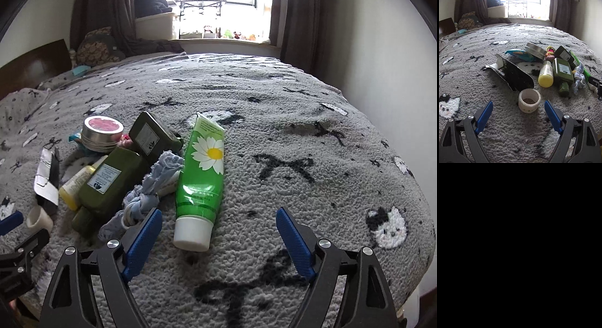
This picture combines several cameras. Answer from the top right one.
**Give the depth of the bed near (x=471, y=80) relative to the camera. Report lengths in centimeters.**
16.4 cm

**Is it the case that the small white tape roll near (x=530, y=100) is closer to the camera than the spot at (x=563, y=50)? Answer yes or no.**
yes

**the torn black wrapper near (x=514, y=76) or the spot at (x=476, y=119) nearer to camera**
the spot at (x=476, y=119)

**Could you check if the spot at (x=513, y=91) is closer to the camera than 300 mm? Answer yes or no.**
yes

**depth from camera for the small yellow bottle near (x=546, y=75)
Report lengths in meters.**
0.143 m

